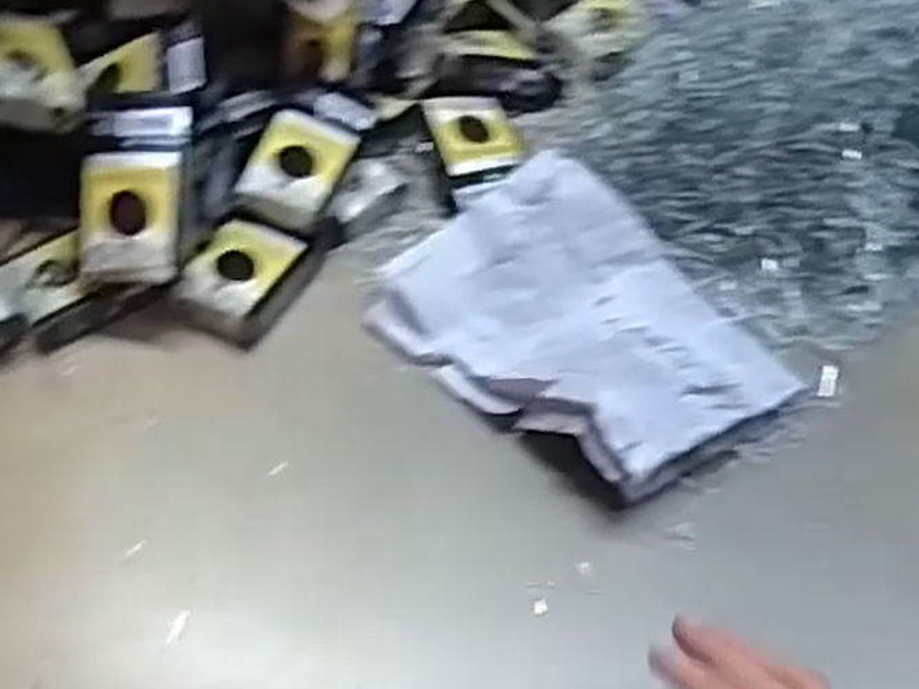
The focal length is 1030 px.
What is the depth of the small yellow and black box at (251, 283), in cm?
56.6
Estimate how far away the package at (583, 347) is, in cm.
54.6
